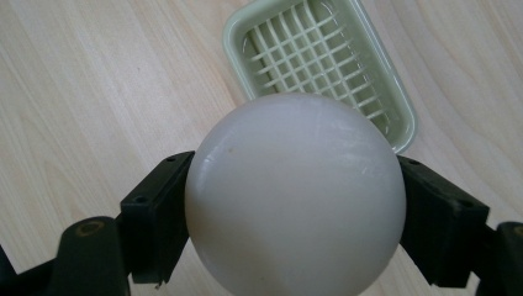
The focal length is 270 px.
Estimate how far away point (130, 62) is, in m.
0.200
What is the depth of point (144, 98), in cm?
20.1
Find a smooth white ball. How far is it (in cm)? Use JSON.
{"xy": [296, 197], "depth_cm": 7.1}
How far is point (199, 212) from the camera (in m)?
0.077
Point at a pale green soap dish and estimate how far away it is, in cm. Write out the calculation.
Pixel: (321, 56)
Edges: (227, 22), (402, 86)
Size in pixels = √((402 − 227)² + (86 − 22)²) = 186 px
Real size ≈ 10.9 cm
Depth = focal length × real size / size in pixels = 270 × 10.9 / 186 = 15.8 cm
